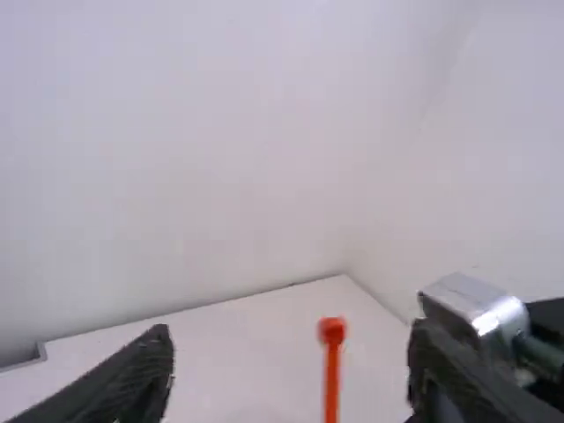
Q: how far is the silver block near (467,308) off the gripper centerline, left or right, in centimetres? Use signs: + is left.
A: -7
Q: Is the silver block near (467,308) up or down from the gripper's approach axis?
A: down
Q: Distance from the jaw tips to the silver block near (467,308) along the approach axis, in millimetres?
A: 42
